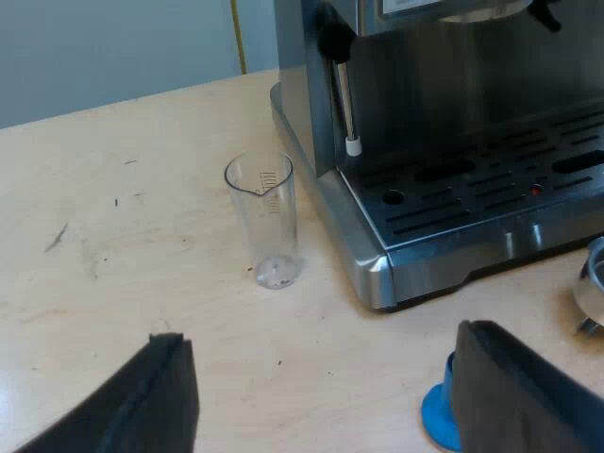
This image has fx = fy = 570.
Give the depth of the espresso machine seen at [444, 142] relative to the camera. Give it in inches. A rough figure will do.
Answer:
The camera is 21 inches from the espresso machine seen at [444, 142].
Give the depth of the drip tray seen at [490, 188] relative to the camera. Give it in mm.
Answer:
About 480 millimetres from the camera.
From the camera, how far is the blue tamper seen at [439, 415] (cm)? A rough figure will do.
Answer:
Looks like 39 centimetres.
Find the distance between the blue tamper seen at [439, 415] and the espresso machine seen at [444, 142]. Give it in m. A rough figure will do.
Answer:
It's about 0.25 metres.
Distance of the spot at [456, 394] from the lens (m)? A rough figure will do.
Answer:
It's roughly 0.12 metres from the lens.
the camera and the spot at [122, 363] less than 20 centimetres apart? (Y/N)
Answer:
N
